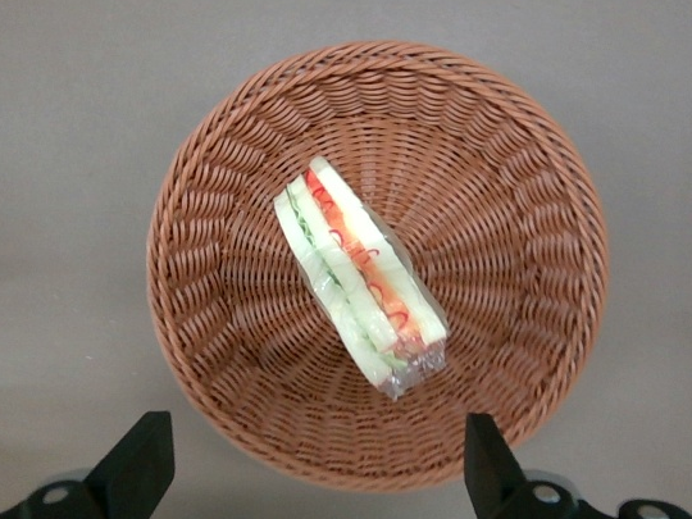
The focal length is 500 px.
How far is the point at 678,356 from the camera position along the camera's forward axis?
0.373m

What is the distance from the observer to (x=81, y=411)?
0.396 m

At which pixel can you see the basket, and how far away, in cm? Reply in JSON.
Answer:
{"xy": [510, 318], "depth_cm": 35.9}

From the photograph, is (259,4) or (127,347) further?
(127,347)

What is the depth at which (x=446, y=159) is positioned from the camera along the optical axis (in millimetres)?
338

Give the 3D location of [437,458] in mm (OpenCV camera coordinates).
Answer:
(64, 138, 343)

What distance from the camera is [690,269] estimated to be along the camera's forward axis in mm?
361

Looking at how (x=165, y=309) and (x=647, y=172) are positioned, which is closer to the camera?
(x=165, y=309)

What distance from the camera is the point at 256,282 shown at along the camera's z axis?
0.359 metres

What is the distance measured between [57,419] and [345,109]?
12.96 inches

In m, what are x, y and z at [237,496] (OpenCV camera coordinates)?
(-0.088, 0.193, 0.405)

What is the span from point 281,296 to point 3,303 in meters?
0.216

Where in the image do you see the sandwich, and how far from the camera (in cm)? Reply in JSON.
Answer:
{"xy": [359, 274], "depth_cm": 26.8}

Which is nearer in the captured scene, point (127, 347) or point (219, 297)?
point (219, 297)

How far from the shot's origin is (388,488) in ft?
1.116

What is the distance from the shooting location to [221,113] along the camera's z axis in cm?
29.8

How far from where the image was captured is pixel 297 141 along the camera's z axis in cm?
34.2

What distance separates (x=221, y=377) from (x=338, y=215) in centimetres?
14.7

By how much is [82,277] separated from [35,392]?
0.104 metres
